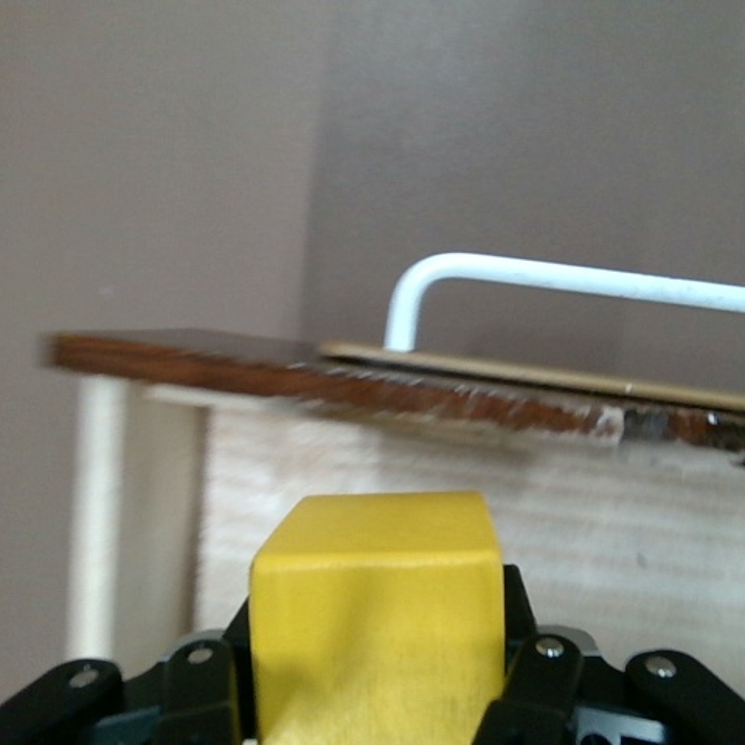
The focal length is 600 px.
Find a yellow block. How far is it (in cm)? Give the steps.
Location: (376, 589)
Edge pixels: (250, 618), (502, 618)
Apparent size = 502 - 250 = 252 px
True size ≈ 4.7 cm
Distance = focal length * true size / apparent size = 600 * 4.7 / 252 = 11.2 cm
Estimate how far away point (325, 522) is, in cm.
13.4
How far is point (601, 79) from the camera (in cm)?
29.3
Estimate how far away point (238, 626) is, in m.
0.126
